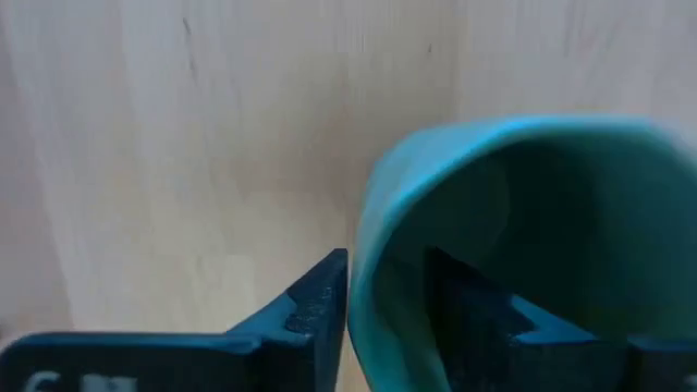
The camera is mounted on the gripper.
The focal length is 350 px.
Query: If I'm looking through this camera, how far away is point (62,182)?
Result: around 0.158 meters
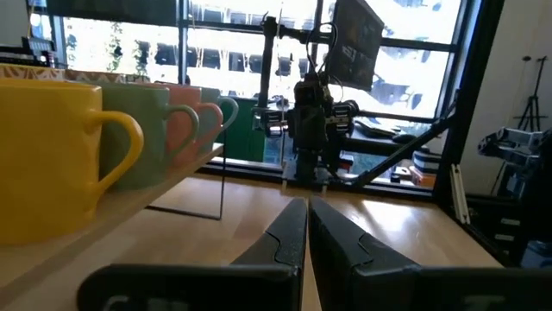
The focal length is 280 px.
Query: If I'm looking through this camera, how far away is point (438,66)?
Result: around 3.010 meters
